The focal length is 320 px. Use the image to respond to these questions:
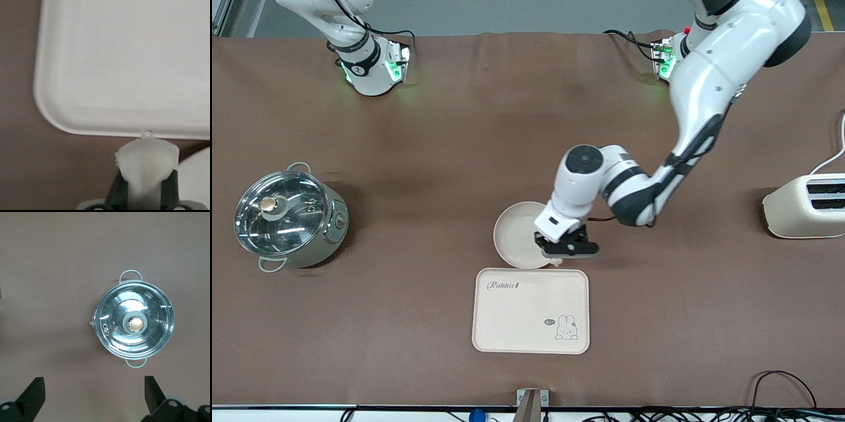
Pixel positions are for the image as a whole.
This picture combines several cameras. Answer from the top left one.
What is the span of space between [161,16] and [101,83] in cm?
7.1

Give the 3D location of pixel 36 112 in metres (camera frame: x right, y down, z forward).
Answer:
(-0.050, 0.005, 0.252)

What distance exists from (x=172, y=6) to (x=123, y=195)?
0.535ft

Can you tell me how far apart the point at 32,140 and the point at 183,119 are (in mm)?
114

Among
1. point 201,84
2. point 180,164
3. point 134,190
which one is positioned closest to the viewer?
point 134,190

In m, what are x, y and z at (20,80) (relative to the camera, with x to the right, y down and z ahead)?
(-0.062, -0.019, 0.253)

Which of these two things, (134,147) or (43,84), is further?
(43,84)

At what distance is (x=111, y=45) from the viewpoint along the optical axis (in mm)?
247

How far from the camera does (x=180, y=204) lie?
124mm

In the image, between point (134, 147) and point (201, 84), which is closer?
point (134, 147)

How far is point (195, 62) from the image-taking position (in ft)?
0.791

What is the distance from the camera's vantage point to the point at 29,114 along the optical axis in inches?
9.92

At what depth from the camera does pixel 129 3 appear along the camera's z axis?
247 millimetres

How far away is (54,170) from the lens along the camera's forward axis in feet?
0.816

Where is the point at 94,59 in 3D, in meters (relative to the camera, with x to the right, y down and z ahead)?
(-0.008, -0.035, 0.247)

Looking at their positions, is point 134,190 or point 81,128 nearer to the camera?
point 134,190

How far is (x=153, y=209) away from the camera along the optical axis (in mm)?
143

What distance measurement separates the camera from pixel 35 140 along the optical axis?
25.1 centimetres

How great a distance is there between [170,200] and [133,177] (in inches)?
0.94

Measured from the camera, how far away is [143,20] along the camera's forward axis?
0.245m

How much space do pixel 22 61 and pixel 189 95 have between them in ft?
0.426

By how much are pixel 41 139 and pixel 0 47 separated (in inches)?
3.00

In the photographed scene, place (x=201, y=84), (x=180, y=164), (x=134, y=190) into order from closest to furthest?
(x=134, y=190) → (x=180, y=164) → (x=201, y=84)
